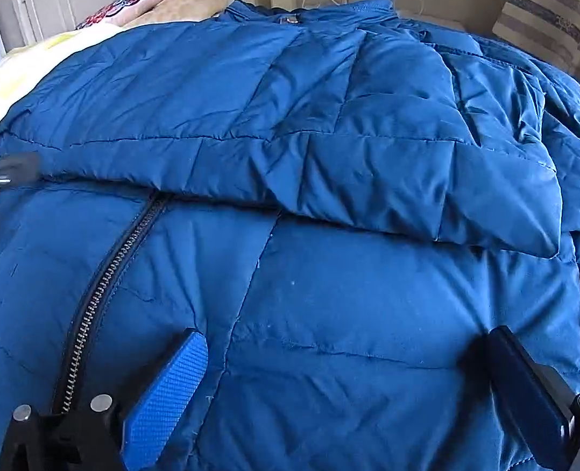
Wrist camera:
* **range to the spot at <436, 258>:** 109 mm
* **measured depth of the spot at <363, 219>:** 111 mm
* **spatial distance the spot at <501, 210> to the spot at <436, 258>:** 29 mm
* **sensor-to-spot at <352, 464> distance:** 78 mm
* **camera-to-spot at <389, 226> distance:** 109 mm
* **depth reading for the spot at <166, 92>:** 163 mm
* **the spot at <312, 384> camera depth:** 94 mm
